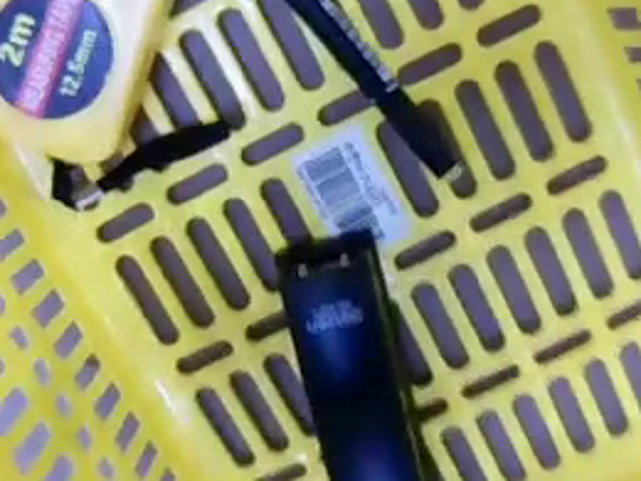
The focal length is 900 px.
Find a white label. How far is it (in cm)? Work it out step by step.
Position in the image: (351, 191)
Opposite edges: (323, 144), (383, 246)
Span in pixels = √((383 - 323)² + (246 - 144)²) = 118 px
Actual span ≈ 3.7 cm
Depth = focal length × actual span / span in pixels = 900 × 3.7 / 118 = 28.2 cm
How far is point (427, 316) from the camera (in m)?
0.30
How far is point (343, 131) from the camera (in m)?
0.28
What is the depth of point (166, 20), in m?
0.27
